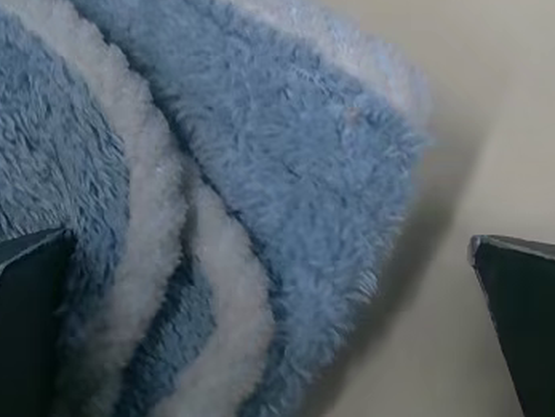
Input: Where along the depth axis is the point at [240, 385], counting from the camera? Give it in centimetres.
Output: about 8.2 cm
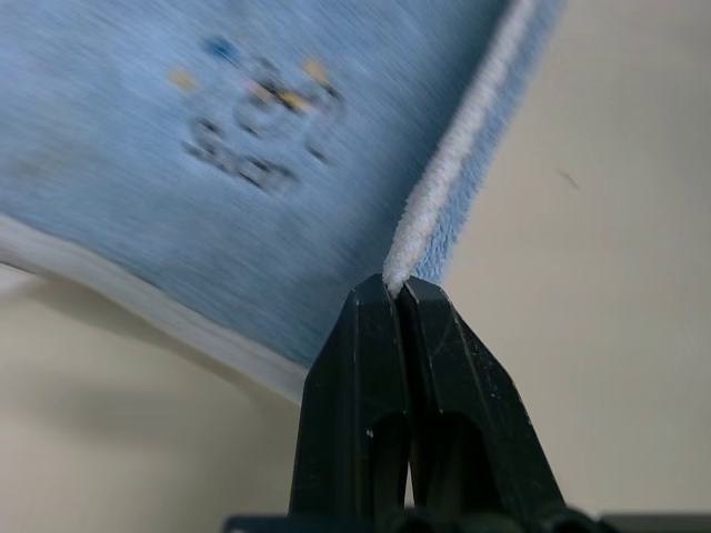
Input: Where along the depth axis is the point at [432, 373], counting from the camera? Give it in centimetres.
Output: about 6.6 cm
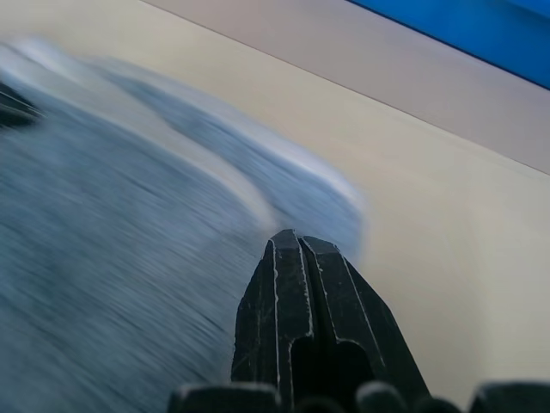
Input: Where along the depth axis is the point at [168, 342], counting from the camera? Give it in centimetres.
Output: about 8.1 cm
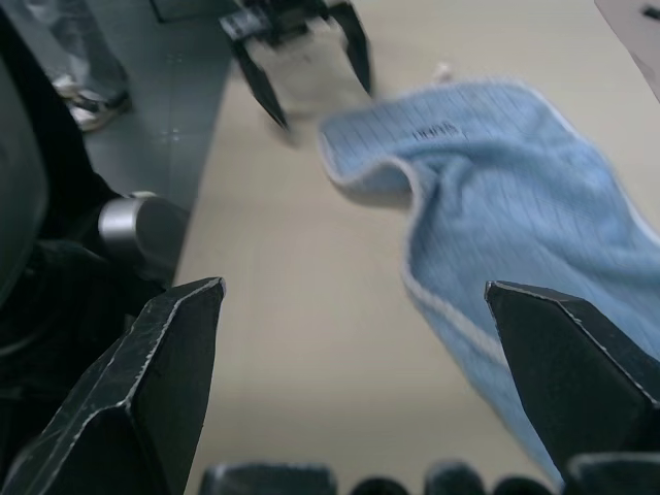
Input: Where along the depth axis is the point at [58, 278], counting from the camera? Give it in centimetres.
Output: about 29.4 cm
